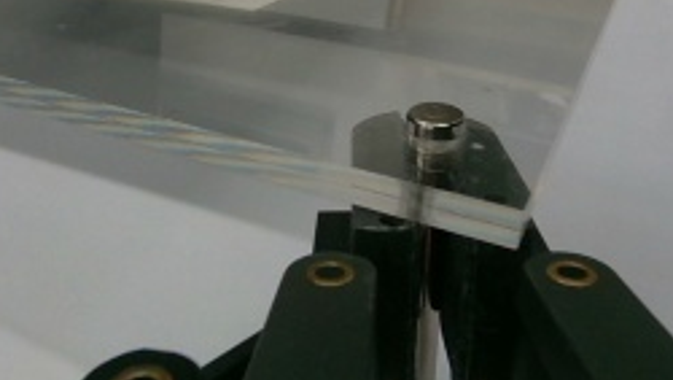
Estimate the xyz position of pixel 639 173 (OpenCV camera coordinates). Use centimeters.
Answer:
(8.7, -0.5, 16.4)

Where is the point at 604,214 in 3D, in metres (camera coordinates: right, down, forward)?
(0.073, 0.007, 0.157)

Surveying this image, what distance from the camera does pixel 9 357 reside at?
6.18 inches

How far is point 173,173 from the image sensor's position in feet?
0.63

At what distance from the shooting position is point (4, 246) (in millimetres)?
184

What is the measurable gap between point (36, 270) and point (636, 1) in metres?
0.23

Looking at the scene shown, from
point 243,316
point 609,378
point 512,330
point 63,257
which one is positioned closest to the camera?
point 609,378

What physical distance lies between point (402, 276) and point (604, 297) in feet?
0.09

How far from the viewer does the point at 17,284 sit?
17.3 cm

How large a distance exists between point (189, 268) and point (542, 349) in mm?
120

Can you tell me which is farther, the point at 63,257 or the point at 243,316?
the point at 63,257

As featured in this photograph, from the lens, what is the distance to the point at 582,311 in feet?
0.21

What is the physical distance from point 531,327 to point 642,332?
12 millimetres

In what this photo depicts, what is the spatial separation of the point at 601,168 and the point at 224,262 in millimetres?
112

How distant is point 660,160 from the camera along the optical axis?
0.544 feet

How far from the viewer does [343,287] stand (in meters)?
0.07

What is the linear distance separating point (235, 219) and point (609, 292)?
125 mm

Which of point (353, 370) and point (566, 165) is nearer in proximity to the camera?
point (353, 370)

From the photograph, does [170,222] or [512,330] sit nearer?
[512,330]

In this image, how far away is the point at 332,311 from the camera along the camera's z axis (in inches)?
2.59

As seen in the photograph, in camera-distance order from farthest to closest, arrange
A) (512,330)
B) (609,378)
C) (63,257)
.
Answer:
(63,257) > (512,330) > (609,378)

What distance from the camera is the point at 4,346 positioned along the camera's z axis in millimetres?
160

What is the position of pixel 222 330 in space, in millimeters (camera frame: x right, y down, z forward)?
(-29, 35, 152)
